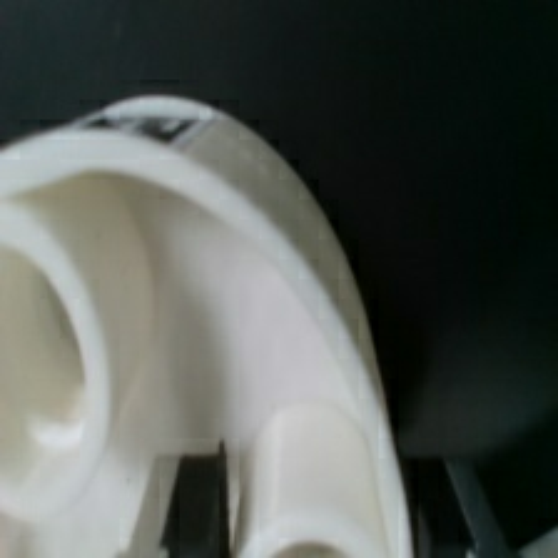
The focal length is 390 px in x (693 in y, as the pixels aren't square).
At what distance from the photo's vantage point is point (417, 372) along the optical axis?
93 mm

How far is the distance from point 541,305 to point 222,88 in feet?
0.245

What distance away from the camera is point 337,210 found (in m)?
0.086

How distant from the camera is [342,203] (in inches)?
3.39

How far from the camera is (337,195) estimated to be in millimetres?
86

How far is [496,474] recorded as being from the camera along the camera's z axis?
3.80 inches

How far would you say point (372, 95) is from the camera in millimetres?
81

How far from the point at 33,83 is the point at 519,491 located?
125 mm

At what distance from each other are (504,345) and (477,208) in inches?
0.79

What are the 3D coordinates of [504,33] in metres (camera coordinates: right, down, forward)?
(0.043, -0.027, 0.077)

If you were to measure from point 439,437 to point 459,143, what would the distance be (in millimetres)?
40

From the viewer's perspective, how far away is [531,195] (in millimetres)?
83

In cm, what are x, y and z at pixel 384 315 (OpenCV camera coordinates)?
(2.3, 0.5, 9.0)

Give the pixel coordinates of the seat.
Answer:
(150, 300)

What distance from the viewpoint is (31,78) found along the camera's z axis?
0.281ft
